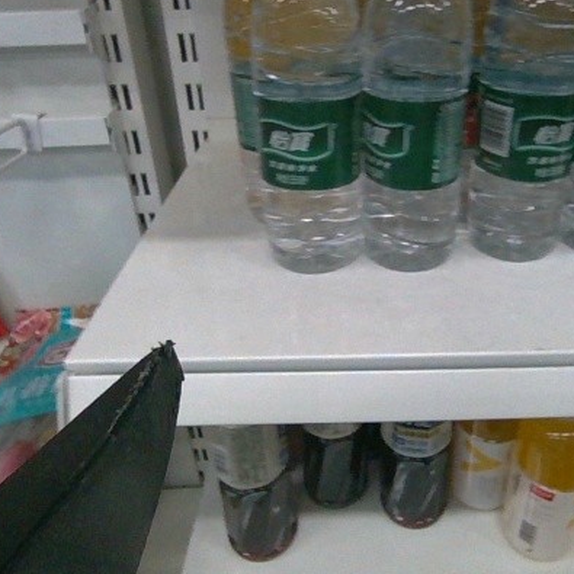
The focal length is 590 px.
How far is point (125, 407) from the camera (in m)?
0.080
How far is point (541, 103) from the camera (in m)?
0.334
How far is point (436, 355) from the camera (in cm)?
31.0
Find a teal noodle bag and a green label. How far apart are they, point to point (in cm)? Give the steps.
Teal noodle bag: pixel (6, 422), depth ≈ 53.9 cm
Green label: pixel (413, 138), depth ≈ 33.1 cm
Difference across the image ≈ 42.6 cm
Depth difference = 53.9 - 33.1 = 20.8 cm
Straight-line distance = √(difference across the image² + depth difference²) = √(42.6² + 20.8²) = 47.4 cm
